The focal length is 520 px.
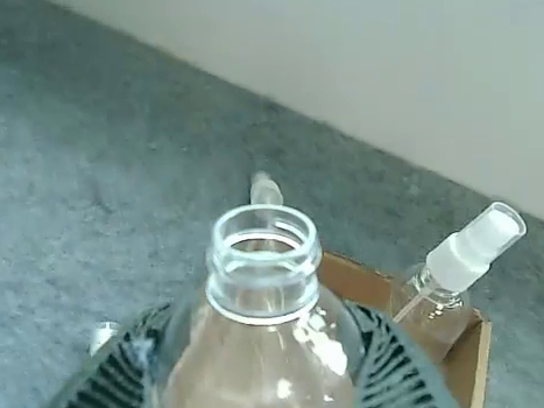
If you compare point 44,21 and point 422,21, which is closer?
point 422,21

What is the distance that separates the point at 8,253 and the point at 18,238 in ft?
0.04

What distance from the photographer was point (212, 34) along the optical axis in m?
0.50

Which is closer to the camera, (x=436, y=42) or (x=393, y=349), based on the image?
(x=393, y=349)

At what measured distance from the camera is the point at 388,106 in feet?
1.48

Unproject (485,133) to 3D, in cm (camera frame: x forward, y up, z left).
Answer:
(42.2, 5.7, -17.2)

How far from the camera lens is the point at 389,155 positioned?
1.532 ft

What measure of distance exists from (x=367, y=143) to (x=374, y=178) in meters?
0.05

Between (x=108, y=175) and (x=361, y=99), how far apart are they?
222 mm

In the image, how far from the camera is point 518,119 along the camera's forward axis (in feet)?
1.32

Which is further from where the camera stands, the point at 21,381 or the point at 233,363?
the point at 21,381

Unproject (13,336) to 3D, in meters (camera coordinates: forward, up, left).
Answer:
(0.309, -0.077, 0.151)

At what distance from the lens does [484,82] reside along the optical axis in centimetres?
39.9

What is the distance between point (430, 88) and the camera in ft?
1.39

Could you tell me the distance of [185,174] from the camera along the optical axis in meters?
0.42

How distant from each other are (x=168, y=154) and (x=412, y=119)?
8.19 inches

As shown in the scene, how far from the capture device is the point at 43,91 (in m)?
0.47
